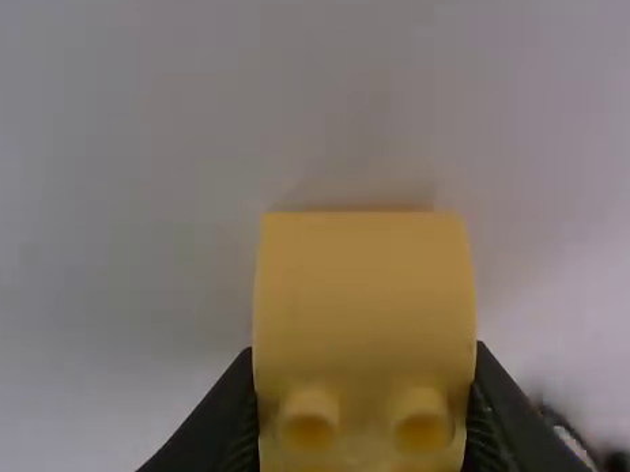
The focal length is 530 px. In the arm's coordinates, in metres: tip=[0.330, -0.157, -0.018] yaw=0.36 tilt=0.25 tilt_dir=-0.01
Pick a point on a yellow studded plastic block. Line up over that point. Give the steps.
Yellow studded plastic block: pixel (363, 293)
Spot straight below the gripper: (361, 376)
Gap right in the image ≈ -0.001 m
Gap up in the image ≈ 0.026 m
Image right, in the arm's axes = (cos(yaw), sin(yaw)) = (cos(0.36), sin(0.36)) = (0.936, 0.352)
Image up, in the arm's axes = (-sin(yaw), cos(yaw)) = (-0.352, 0.936)
Move = gap right * image right + gap up * image up = -0.001 * (0.936, 0.352) + 0.026 * (-0.352, 0.936) = (-0.010, 0.024) m
Target = tip + move = (0.330, -0.157) + (-0.010, 0.024) = (0.320, -0.133) m
Distance to move = sqrt((-0.010)^2 + 0.024^2) = 0.026 m
Lined up before moving (within 0.02 m)? 0.026 >= 0.02, so no
